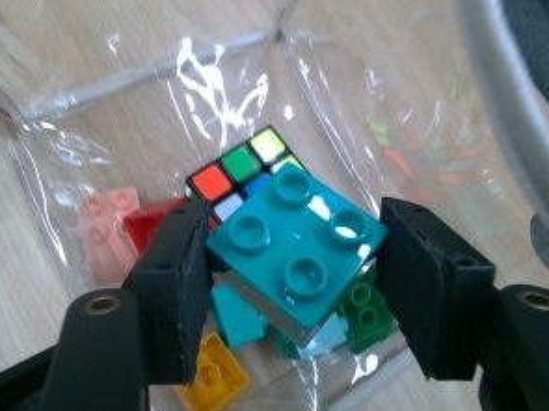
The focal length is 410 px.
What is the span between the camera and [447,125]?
1.042 feet

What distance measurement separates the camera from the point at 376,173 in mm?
289

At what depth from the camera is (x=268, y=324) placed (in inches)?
9.07

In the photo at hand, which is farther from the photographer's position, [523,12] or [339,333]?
[523,12]

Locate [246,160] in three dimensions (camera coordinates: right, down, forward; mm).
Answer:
(-14, -23, 204)

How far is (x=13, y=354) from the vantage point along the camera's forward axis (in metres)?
0.20

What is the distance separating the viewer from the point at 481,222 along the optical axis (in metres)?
0.30

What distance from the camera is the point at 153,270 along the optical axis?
0.224 feet

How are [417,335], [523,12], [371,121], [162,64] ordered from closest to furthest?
[417,335] < [162,64] < [371,121] < [523,12]

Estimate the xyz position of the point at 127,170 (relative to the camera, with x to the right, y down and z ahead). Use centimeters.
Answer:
(-9.0, -2.2, 24.5)

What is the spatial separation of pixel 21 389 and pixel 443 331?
7.0 centimetres

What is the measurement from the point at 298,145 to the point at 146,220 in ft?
0.40

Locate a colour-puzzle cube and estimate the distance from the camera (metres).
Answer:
(235, 170), 0.201 metres

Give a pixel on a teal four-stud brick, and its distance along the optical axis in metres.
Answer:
[296,244], 0.091 metres

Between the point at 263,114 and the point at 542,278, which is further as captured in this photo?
the point at 542,278

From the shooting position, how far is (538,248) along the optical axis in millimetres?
308

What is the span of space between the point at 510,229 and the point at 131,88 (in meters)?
0.29

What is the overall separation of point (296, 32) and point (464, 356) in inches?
10.89

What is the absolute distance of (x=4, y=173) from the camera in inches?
8.92
